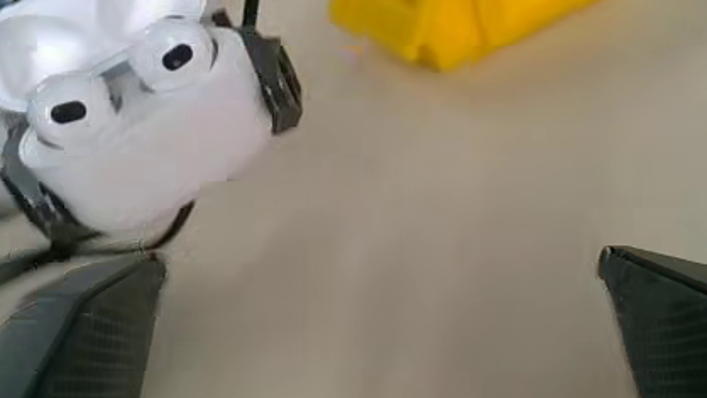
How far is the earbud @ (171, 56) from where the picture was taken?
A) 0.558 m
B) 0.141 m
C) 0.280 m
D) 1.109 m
B
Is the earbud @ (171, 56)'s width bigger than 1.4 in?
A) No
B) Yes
A
